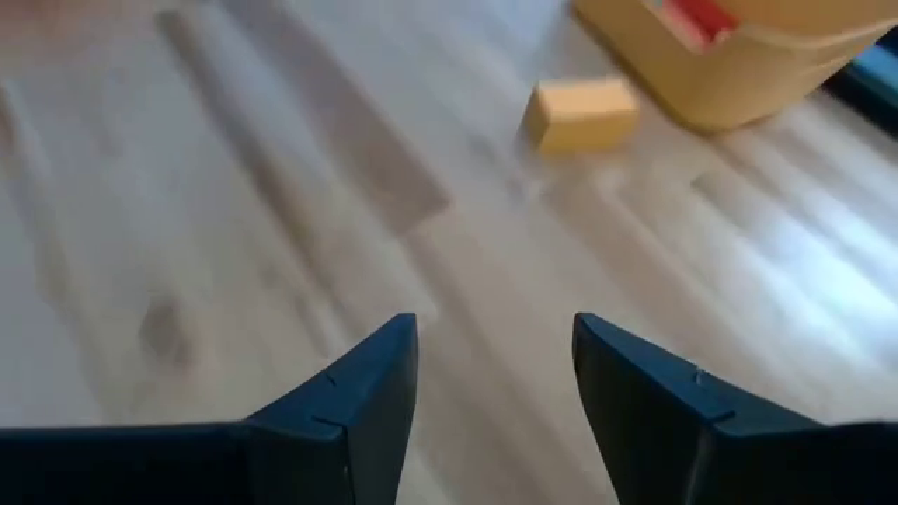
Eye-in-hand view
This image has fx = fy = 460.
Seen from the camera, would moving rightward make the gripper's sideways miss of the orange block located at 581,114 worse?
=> no
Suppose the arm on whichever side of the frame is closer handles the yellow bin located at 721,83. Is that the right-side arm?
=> yes
